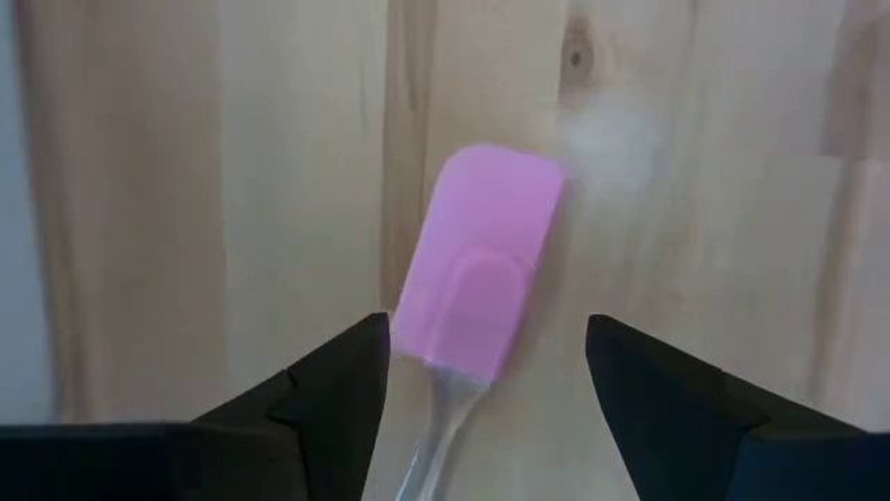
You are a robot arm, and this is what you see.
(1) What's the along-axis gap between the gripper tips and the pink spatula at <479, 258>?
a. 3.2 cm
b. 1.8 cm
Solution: b. 1.8 cm
